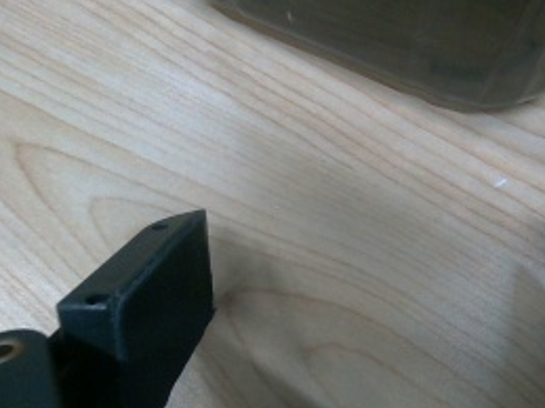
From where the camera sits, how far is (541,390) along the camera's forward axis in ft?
0.28

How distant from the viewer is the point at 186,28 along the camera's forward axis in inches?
5.99

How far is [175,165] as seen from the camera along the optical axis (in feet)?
0.41

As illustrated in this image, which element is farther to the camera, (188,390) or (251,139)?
(251,139)

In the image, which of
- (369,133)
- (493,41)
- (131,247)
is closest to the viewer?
(131,247)

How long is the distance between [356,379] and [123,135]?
89 mm

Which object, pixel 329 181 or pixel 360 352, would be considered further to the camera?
pixel 329 181

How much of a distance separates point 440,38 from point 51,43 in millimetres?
119

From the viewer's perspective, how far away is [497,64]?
0.10 m

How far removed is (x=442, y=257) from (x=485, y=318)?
0.02m

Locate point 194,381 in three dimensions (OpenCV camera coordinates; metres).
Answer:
(-0.016, 0.037, 0.096)

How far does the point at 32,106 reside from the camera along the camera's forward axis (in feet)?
0.47

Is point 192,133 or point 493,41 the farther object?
point 192,133

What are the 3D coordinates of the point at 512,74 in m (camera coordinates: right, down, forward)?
(0.059, -0.032, 0.107)

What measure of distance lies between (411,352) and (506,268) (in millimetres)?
30

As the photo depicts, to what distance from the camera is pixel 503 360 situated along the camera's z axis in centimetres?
8.9

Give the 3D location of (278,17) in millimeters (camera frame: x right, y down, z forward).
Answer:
(2, -55, 138)

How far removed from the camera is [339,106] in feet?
0.42

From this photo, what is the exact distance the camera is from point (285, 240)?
110 mm

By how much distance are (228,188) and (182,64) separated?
0.158 ft

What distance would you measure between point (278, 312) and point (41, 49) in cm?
11.5

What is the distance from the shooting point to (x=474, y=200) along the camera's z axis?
10.8 cm

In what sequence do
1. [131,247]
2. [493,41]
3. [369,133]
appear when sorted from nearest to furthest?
[131,247] → [493,41] → [369,133]
